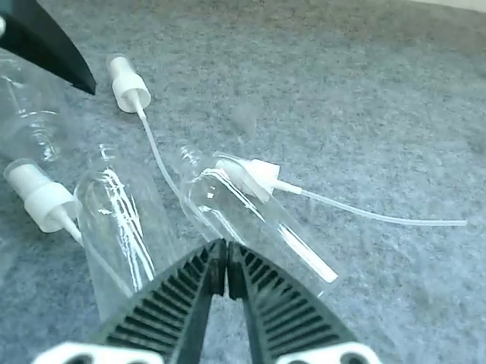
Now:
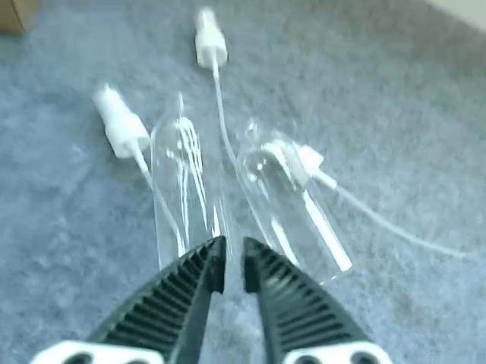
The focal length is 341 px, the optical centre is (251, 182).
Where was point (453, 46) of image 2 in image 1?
[387, 20]
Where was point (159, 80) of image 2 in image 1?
[82, 138]
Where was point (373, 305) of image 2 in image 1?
[385, 311]
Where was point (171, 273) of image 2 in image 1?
on the gripper
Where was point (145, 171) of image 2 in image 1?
[79, 237]
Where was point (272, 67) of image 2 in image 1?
[204, 92]
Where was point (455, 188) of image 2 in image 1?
[435, 155]
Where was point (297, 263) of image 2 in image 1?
hidden
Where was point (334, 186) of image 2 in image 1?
[300, 193]
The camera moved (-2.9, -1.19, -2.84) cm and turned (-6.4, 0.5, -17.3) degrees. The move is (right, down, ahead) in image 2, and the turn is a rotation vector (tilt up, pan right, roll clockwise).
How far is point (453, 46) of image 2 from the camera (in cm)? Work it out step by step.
In image 1: (387, 20)
Lens distortion: small
With the camera's turn undone = (387, 20) rotated by (6.4, -0.5, 17.3) degrees = (441, 23)
Parallax in y = 23 - 46 = -23 px
Pixels from centre = 23 - 182 = -159 px
Depth = (focal length × move down - pixels from centre × move ahead) / parallax = (341 × (-1.19) - (-159) × (-2.84)) / (-23) = (-405.79 - 451.56) / (-23) = -857.35 / (-23) = 37.3 cm
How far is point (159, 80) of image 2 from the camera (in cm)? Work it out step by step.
In image 1: (82, 138)
Lens distortion: small
With the camera's turn undone = (82, 138) rotated by (6.4, -0.5, 17.3) degrees = (101, 48)
Parallax in x = 101 - 159 = -58 px
Pixels from centre = 101 - 251 = -150 px
Depth = (focal length × move right - pixels from centre × move ahead) / parallax = (341 × (-2.9) - (-150) × (-2.84)) / (-58) = (-988.9 - 426) / (-58) = -1414.9 / (-58) = 24.4 cm
